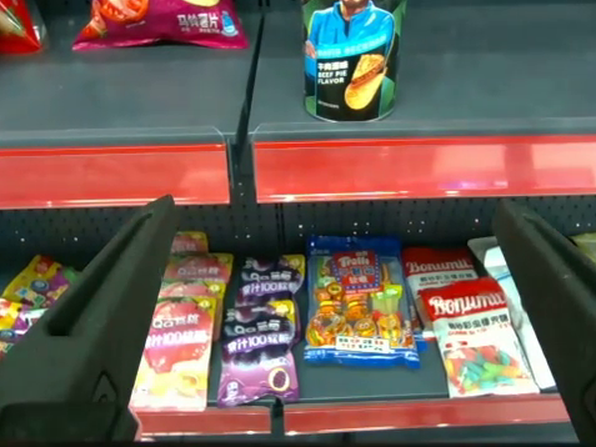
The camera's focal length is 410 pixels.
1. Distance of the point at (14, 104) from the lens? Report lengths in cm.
31.1 cm.
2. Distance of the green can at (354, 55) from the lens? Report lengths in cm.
24.4 cm.
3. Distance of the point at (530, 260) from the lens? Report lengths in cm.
10.5 cm.
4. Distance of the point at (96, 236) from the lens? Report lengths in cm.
75.2 cm.
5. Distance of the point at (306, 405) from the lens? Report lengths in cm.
52.8 cm.
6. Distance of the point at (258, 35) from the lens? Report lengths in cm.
40.6 cm.
